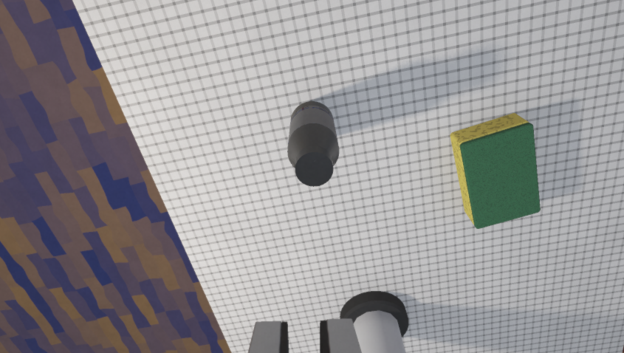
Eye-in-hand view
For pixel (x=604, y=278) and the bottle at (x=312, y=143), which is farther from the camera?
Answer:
Pixel (x=604, y=278) is deeper.
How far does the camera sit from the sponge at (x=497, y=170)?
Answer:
Roughly 38.8 cm.
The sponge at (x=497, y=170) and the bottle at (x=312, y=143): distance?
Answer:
Around 20.2 cm.
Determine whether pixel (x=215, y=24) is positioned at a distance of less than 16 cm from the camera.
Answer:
No.
